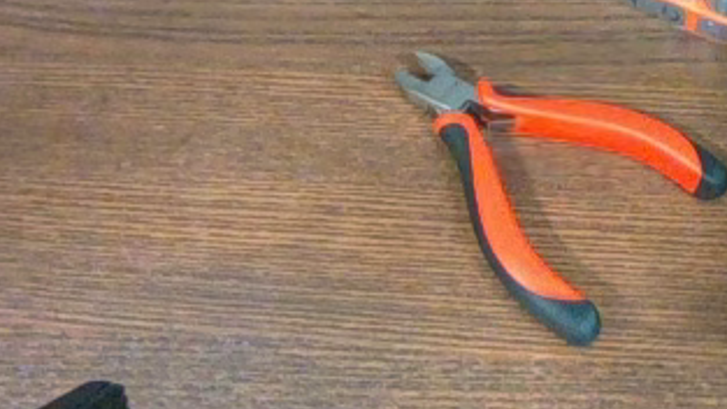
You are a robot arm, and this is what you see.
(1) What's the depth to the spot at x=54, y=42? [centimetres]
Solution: 29.0 centimeters
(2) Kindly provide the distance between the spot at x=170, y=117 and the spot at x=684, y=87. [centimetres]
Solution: 17.1 centimeters
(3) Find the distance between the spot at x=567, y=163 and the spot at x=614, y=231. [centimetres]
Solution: 2.7 centimeters
